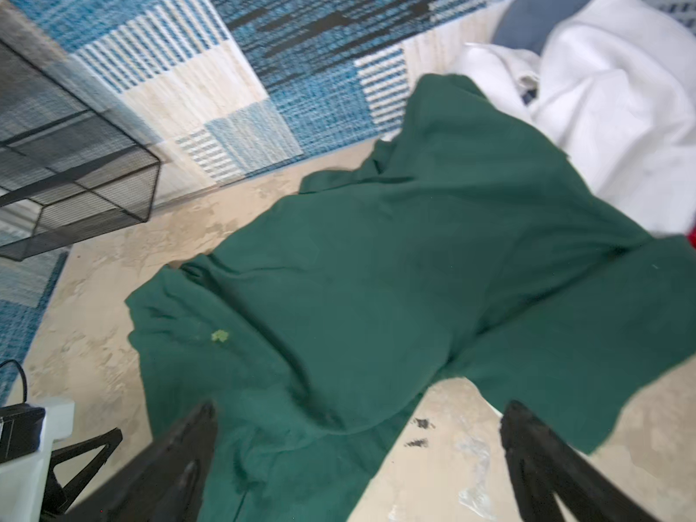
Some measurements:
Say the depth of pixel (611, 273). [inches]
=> 6.8 inches.
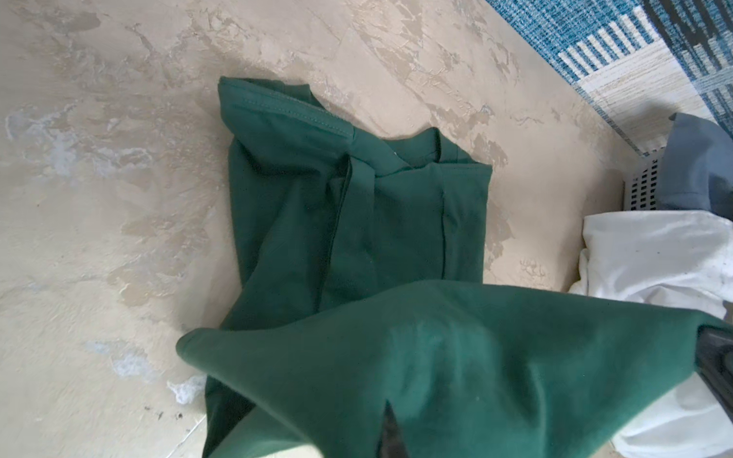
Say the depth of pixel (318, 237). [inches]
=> 9.4 inches.
